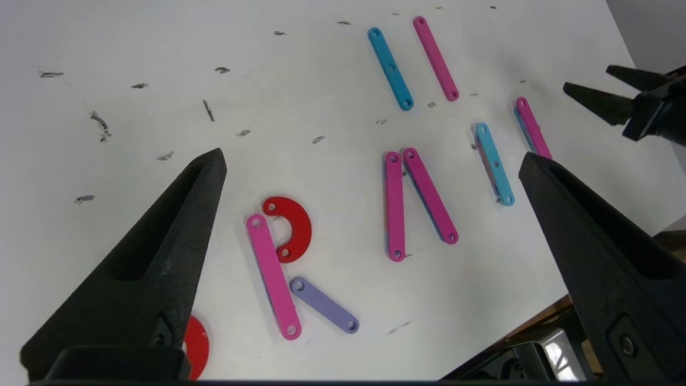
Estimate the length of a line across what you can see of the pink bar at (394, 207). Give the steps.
Real span ≈ 13.0 cm
Endpoints: (392, 151), (396, 261)
Apparent span = √((396 − 392)² + (261 − 151)²) = 110 px
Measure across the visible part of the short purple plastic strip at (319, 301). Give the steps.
Real span ≈ 9.0 cm
Endpoints: (291, 280), (357, 330)
Apparent span = √((357 − 291)² + (330 − 280)²) = 83 px
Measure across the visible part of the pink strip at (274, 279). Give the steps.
Real span ≈ 13.1 cm
Endpoints: (253, 214), (294, 339)
Apparent span = √((294 − 253)² + (339 − 214)²) = 132 px
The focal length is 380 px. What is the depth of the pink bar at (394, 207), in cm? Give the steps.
Distance = focal length × real span / apparent span = 380 × 13.0 / 110 = 44.9 cm
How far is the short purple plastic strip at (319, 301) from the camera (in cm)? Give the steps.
Distance = focal length × real span / apparent span = 380 × 9.0 / 83 = 41.2 cm
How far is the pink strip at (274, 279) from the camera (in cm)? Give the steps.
Distance = focal length × real span / apparent span = 380 × 13.1 / 132 = 37.7 cm
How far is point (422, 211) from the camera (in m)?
0.474
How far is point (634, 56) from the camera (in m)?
0.797
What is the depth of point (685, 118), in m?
0.414
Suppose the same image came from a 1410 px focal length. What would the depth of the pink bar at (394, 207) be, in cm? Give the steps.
Distance = focal length × real span / apparent span = 1410 × 13.0 / 110 = 166.6 cm
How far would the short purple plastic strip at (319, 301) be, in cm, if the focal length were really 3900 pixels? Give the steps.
Distance = focal length × real span / apparent span = 3900 × 9.0 / 83 = 422.9 cm
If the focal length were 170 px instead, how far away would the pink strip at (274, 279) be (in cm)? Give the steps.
Distance = focal length × real span / apparent span = 170 × 13.1 / 132 = 16.9 cm
